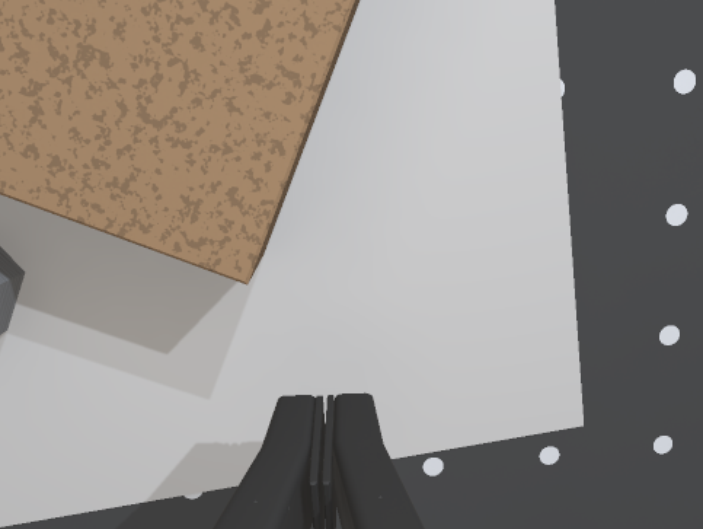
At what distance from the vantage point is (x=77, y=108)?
131 mm

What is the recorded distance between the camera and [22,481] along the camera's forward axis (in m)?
0.189

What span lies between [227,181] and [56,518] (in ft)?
0.429

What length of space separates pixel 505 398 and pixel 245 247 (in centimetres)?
9.9

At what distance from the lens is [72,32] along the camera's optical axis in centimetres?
12.7

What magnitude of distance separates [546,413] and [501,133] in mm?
90

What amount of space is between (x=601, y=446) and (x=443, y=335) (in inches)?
2.65

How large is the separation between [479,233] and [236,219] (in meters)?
0.074

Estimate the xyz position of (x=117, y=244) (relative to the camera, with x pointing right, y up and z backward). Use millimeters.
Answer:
(-66, 6, -172)

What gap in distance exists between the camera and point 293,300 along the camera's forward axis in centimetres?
17.7

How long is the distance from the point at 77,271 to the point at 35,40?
68 mm

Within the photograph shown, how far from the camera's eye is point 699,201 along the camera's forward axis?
0.174 metres

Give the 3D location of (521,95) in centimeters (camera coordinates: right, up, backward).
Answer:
(4.8, 4.7, -16.5)

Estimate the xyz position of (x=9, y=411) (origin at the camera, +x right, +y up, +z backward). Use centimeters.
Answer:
(-10.2, -4.4, -18.3)

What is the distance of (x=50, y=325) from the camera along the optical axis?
0.582 feet

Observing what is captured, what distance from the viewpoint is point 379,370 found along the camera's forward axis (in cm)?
18.3

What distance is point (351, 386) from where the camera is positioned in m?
0.184

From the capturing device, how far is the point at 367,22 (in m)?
0.160
